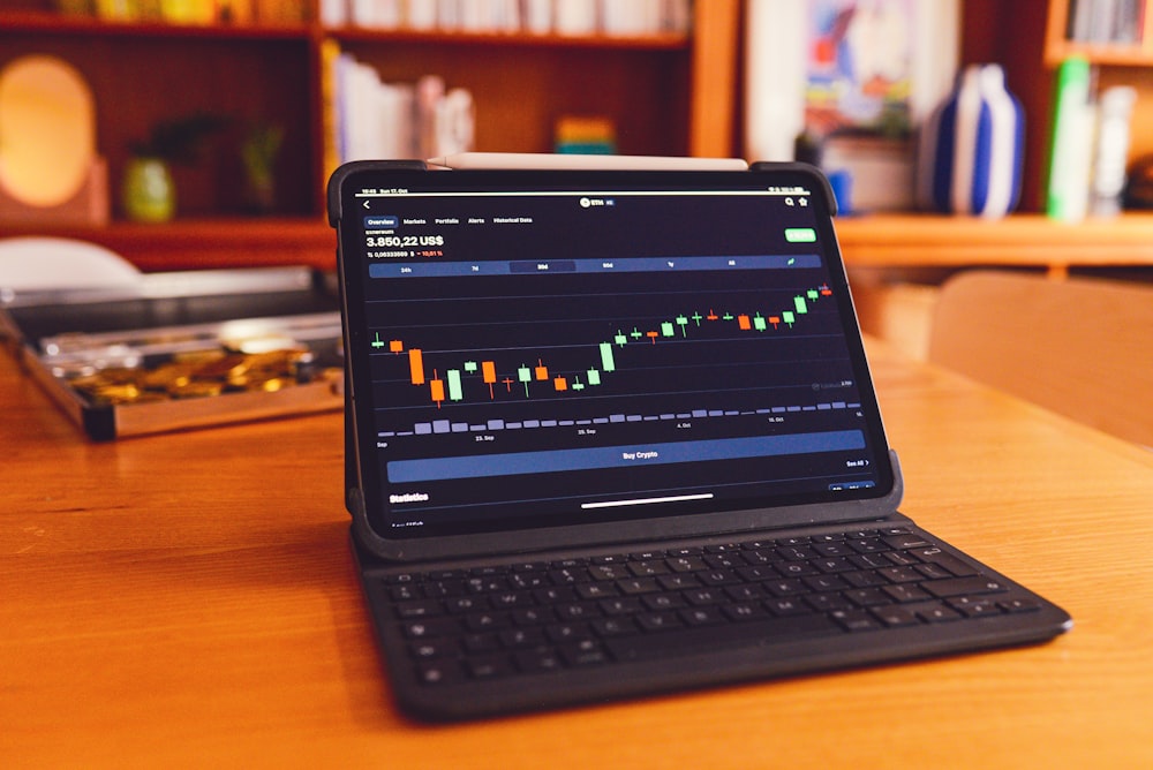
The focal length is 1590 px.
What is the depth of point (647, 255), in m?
0.72
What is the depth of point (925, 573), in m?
0.63
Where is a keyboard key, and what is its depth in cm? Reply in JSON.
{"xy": [720, 638], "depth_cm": 58.2}
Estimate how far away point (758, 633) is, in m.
0.58
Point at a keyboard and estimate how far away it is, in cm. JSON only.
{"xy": [677, 601], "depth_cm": 60.6}
